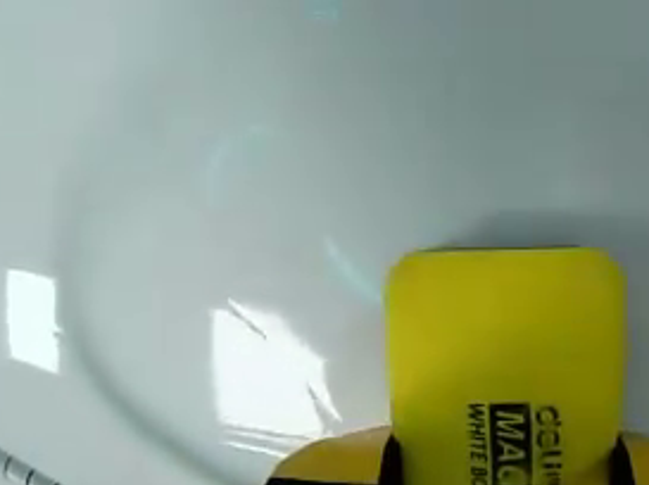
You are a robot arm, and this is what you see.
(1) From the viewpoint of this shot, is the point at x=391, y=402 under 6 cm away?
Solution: No.
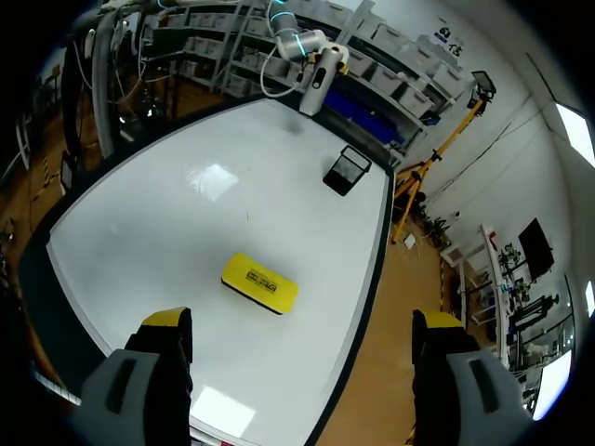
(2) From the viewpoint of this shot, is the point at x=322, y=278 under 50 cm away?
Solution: Yes.
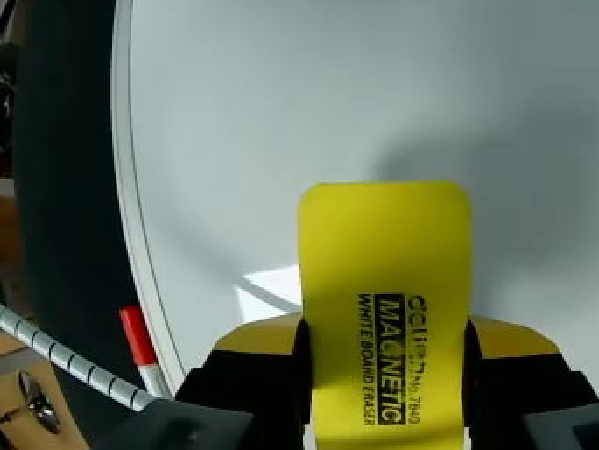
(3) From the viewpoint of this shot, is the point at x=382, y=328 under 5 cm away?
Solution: No.
